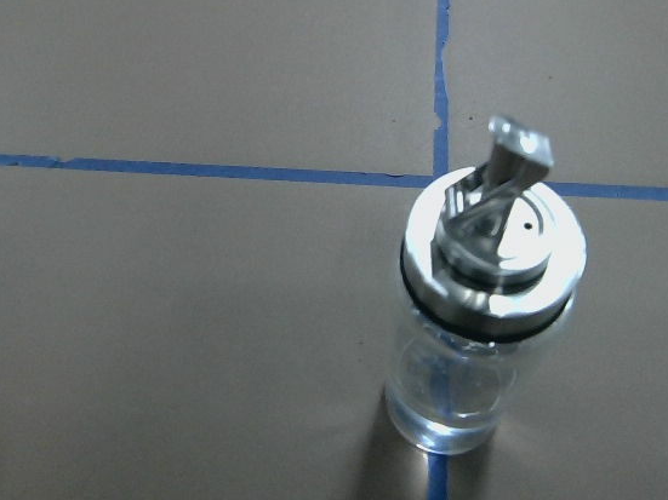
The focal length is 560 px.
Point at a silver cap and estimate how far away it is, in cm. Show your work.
Position in the image: (495, 245)
Opposite edges: (439, 179), (566, 302)
Apparent span = sqrt((566 - 439)^2 + (302 - 179)^2) = 177 px
True span: about 5.0 cm
Depth = focal length * true span / apparent span = 560 * 5.0 / 177 = 15.8 cm
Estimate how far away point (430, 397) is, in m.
0.215
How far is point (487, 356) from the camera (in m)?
0.168
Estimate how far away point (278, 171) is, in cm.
38.2
